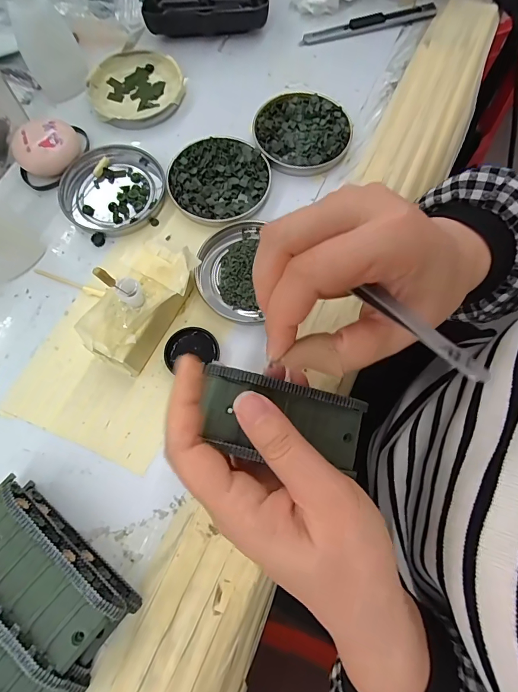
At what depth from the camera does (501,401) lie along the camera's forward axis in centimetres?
20.5

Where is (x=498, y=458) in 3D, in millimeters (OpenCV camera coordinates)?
(120, 56, 189)

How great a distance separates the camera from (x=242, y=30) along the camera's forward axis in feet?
1.132

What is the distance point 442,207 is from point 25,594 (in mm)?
314

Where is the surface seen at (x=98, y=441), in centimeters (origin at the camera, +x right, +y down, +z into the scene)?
(-10.2, 6.0, 24.1)

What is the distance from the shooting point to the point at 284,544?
0.514 feet

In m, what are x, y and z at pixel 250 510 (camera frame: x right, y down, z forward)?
(-0.004, 0.071, 0.163)

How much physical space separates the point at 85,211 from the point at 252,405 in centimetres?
22.1

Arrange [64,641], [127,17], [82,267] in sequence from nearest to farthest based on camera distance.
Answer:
1. [64,641]
2. [82,267]
3. [127,17]

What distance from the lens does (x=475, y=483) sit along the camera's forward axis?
0.192 metres

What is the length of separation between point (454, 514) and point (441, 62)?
36.9 cm

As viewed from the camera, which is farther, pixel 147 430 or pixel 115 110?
pixel 115 110

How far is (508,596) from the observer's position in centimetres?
15.4

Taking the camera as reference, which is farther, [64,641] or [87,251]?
[87,251]

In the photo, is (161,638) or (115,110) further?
(115,110)

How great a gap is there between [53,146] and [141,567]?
0.300 metres

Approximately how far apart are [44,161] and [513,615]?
1.282ft

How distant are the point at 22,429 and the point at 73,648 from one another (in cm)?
12.7

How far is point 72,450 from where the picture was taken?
240 millimetres

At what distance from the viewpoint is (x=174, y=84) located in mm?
330

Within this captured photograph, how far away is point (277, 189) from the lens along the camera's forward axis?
0.978 ft

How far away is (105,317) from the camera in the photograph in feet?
0.756

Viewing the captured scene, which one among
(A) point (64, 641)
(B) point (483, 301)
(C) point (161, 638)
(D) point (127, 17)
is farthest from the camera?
(D) point (127, 17)
